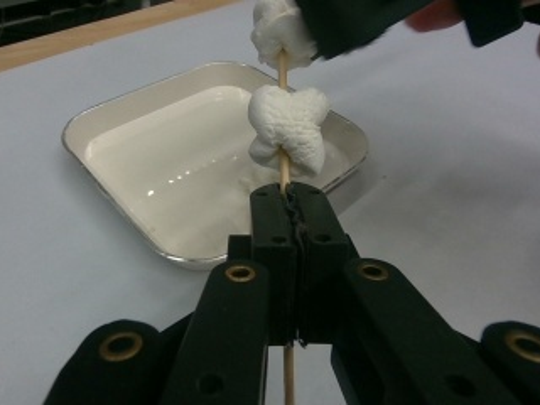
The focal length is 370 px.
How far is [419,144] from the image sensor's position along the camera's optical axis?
263 mm

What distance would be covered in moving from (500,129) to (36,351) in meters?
0.326

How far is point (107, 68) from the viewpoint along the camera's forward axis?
0.308 m

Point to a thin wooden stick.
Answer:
[282,167]

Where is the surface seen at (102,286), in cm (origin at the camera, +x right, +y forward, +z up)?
(-8.1, 17.2, -4.0)

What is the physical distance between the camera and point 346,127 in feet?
0.798

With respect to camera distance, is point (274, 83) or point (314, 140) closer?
point (314, 140)

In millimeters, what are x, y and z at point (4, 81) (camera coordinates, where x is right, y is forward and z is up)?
(-217, 285, 99)

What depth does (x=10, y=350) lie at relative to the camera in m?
0.149

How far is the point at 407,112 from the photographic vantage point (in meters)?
0.291

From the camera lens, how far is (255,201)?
0.099m

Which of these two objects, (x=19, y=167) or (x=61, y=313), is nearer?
(x=61, y=313)

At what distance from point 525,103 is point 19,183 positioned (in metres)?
0.381

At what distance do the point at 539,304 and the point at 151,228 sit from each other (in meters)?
0.199

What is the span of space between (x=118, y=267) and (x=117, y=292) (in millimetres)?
14

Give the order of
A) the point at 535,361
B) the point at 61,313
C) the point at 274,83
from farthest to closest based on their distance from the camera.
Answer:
the point at 274,83, the point at 61,313, the point at 535,361

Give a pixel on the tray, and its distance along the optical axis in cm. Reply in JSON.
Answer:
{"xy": [102, 115], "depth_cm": 24.0}

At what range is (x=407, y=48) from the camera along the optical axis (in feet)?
1.206

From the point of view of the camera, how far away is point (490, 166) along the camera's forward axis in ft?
0.828
